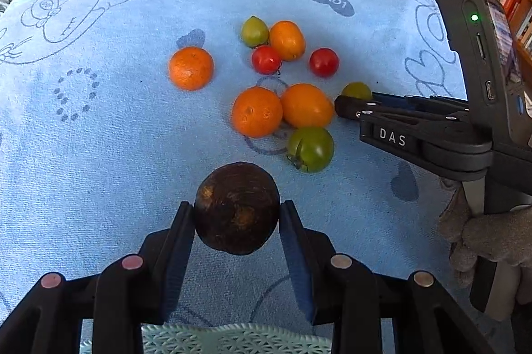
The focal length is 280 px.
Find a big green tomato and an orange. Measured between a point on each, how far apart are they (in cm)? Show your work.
Big green tomato: at (311, 143), depth: about 19.3 cm
Orange: at (258, 109), depth: about 20.5 cm
Difference across the image: about 4.5 cm
Depth difference = 20.5 - 19.3 = 1.2 cm
Straight-line distance = sqrt(difference across the image^2 + depth difference^2) = sqrt(4.5^2 + 1.2^2) = 4.7 cm
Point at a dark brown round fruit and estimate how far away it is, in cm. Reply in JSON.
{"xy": [238, 199], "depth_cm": 11.3}
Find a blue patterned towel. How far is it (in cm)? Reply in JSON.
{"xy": [70, 150], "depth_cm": 20.2}
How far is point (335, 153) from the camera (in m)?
0.221
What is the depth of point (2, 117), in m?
0.211
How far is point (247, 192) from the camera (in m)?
0.115
